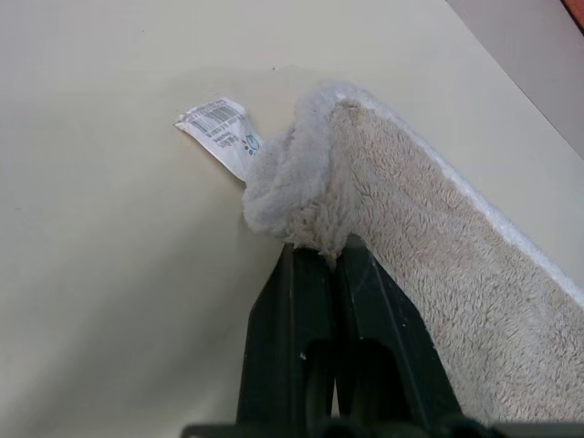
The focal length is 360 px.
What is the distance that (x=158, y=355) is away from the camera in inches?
3.62

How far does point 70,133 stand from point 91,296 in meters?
0.047

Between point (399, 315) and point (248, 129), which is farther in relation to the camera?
point (248, 129)

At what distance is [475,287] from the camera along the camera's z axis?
10.5 centimetres

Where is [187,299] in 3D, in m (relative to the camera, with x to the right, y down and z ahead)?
(-0.028, 0.022, 0.099)

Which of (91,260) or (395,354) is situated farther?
(91,260)

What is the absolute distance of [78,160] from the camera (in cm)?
10.0

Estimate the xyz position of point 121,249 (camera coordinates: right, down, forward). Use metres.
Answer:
(-0.046, 0.008, 0.097)

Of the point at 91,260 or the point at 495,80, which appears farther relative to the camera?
the point at 495,80

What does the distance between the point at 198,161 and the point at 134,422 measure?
7.4cm

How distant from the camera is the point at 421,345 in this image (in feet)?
0.205

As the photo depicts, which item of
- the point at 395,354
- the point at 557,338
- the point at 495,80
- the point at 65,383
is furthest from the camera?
the point at 495,80

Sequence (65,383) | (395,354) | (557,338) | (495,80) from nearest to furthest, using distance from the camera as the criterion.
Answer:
(395,354)
(65,383)
(557,338)
(495,80)

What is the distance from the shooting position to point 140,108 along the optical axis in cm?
11.4

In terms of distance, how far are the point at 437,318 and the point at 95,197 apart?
0.323 feet

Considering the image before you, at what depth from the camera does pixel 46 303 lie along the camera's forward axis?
0.086m

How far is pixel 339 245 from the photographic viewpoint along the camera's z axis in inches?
2.97

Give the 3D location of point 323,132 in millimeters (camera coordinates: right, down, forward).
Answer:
(9, -24, 99)

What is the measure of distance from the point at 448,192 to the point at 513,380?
5.7cm

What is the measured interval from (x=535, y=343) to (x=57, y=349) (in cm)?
13.0

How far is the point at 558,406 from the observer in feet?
0.331

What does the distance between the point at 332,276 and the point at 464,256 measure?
0.056m

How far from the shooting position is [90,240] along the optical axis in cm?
9.5
